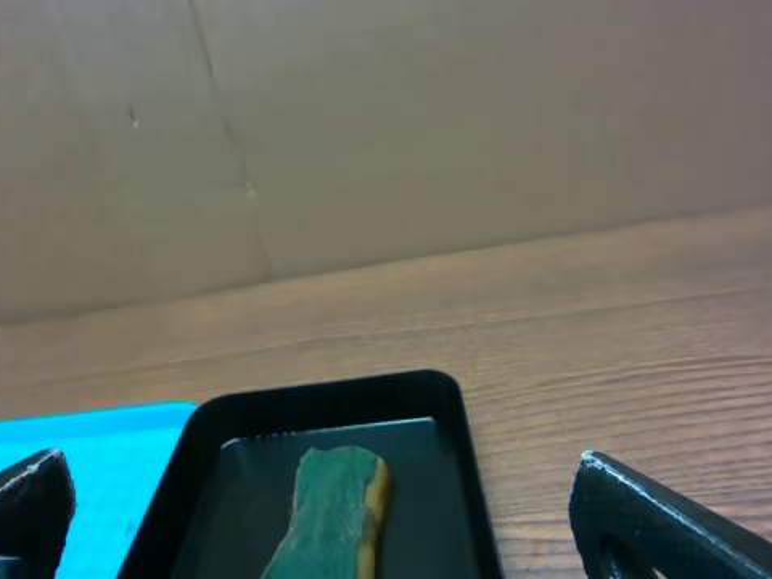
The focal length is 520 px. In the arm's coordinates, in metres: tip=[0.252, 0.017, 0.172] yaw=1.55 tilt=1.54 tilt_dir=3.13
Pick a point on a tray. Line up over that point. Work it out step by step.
Tray: at (214, 525)
Spot straight below the gripper: below the image
Gap right in the image ≈ -0.108 m
Gap up in the image ≈ 0.154 m
Image right, in the arm's axes = (cos(yaw), sin(yaw)) = (cos(1.55), sin(1.55)) = (0.021, 1.000)
Image up, in the arm's axes = (-sin(yaw), cos(yaw)) = (-1.000, 0.021)
Move = gap right * image right + gap up * image up = -0.108 * (0.021, 1.000) + 0.154 * (-1.000, 0.021) = (-0.156, -0.105) m
Target = tip + move = (0.252, 0.017) + (-0.156, -0.105) = (0.096, -0.088) m
Length of the move = sqrt((-0.156)^2 + (-0.105)^2) = 0.188 m
Lined up before moving (within 0.02 m)? 0.188 >= 0.02, so no
